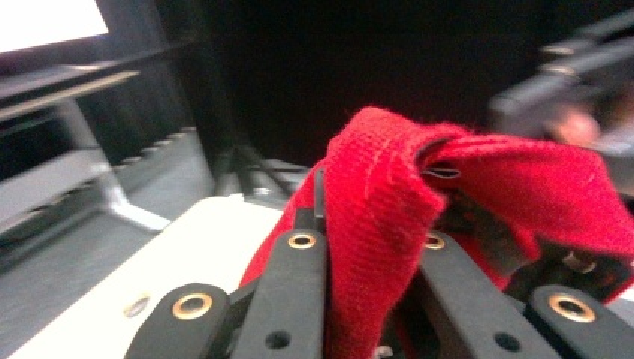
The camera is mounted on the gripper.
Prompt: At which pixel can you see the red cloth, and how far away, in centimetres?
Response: (389, 195), 6.2 cm

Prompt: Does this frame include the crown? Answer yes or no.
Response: no

